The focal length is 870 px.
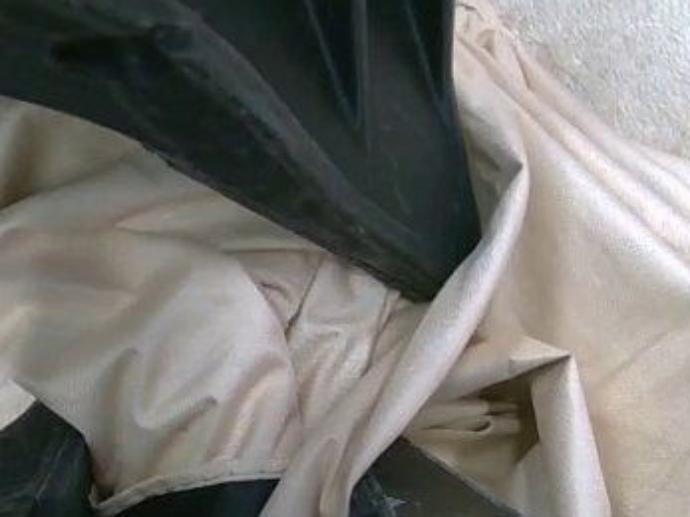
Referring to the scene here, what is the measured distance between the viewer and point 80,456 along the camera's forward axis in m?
0.093

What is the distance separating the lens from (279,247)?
10.7 cm

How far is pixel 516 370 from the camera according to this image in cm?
12.4

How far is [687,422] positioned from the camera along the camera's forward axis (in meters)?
0.124

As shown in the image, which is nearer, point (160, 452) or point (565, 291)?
point (160, 452)

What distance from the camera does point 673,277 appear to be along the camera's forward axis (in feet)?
0.405

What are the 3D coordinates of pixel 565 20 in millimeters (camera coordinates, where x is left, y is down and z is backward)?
(-37, -40, -153)

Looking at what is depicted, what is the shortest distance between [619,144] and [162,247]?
0.257ft

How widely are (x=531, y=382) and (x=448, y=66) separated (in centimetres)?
4.6

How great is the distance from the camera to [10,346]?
0.097m

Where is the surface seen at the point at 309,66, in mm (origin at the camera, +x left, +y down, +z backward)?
(4, -20, -89)

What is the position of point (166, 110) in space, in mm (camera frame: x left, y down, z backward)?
(15, -12, -70)

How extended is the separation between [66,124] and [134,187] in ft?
0.037

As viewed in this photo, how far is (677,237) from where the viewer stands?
128mm

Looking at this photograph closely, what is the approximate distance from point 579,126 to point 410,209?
0.166ft

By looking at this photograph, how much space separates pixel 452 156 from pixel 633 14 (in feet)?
0.182

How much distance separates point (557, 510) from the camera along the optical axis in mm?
122

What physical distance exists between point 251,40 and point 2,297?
44 mm

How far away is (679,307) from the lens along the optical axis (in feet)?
0.406

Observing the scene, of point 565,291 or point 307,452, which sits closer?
point 307,452

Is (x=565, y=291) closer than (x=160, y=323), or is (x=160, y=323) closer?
(x=160, y=323)
